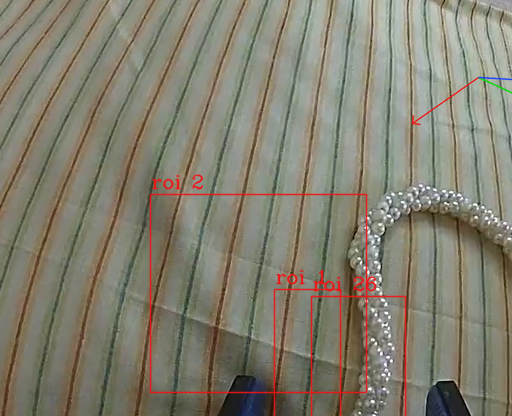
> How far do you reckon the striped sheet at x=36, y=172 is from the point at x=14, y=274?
The distance is about 0.033 metres.
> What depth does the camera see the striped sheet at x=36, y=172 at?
Approximately 0.135 metres.
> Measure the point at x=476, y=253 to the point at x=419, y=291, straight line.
Somewhere around 0.029 metres.
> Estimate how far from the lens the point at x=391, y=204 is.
Maybe 0.148 metres.
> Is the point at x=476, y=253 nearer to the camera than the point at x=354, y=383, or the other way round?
The point at x=354, y=383 is closest.
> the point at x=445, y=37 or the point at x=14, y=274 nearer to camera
The point at x=14, y=274 is closer to the camera.
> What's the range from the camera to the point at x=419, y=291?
It's roughly 0.137 metres from the lens.
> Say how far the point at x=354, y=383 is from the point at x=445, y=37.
It comes to 0.168 metres.
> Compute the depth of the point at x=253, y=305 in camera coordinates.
0.127 metres or so.
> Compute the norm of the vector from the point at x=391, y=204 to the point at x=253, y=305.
Looks like 0.057 metres.
